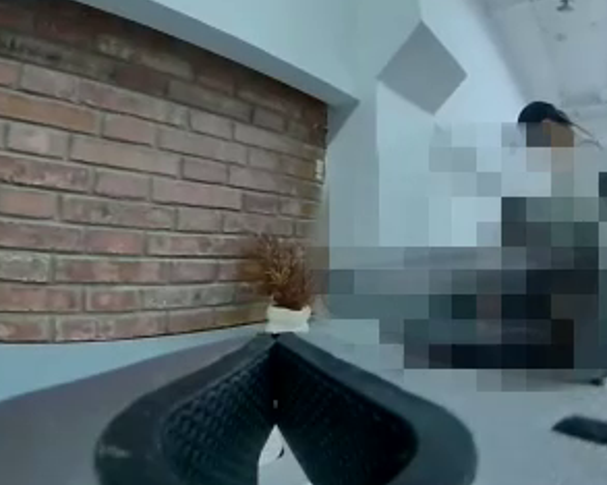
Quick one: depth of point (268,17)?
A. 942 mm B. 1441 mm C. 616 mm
C. 616 mm
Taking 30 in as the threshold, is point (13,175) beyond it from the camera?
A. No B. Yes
A. No
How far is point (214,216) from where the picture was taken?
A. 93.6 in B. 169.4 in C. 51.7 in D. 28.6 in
D. 28.6 in
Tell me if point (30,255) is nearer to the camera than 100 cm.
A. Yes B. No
A. Yes
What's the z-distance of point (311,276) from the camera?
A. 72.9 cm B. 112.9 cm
A. 72.9 cm
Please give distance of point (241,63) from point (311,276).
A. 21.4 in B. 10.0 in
A. 21.4 in
